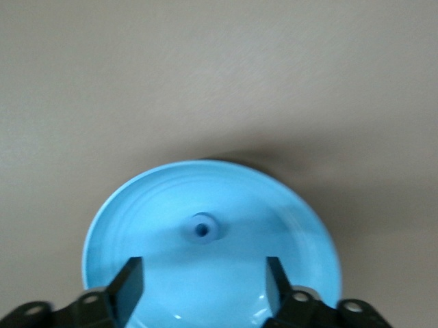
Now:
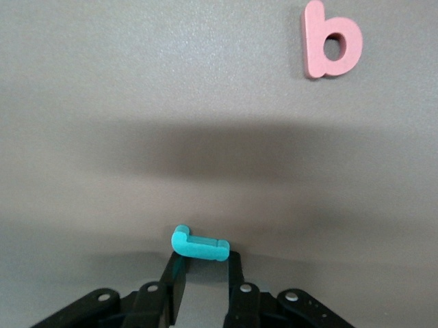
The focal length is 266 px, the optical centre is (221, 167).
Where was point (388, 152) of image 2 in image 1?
out of view
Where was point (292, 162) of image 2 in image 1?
out of view
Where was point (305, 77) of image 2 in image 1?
out of view
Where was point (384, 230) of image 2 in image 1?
out of view
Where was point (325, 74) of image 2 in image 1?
out of view
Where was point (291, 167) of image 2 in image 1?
out of view
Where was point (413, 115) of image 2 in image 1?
out of view
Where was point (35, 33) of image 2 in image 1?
out of view
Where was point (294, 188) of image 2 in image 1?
out of view
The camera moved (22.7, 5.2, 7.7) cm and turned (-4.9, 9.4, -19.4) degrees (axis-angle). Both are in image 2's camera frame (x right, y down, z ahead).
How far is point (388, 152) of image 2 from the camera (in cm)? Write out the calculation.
Same point in image 1: out of view, so can't triangulate
Depth by eye ≈ 13.6 cm
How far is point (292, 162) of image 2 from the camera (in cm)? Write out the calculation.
Same point in image 1: out of view, so can't triangulate
Depth by eye ≈ 13.9 cm
